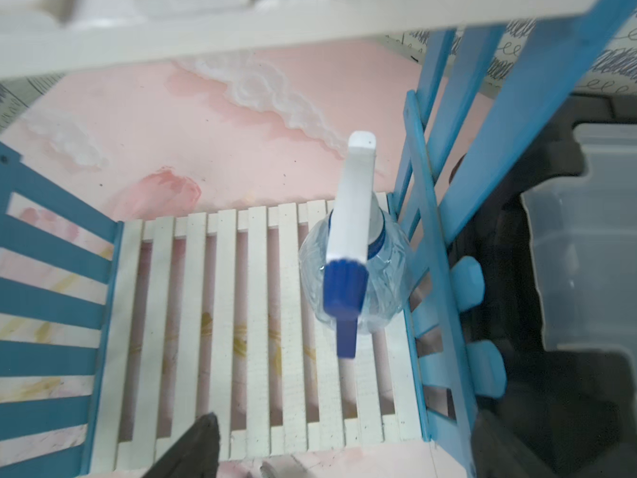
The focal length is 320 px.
> How far are the tips of the gripper jaws from the light blue bottle?
A: 3 centimeters
B: 2 centimeters
C: 5 centimeters
C
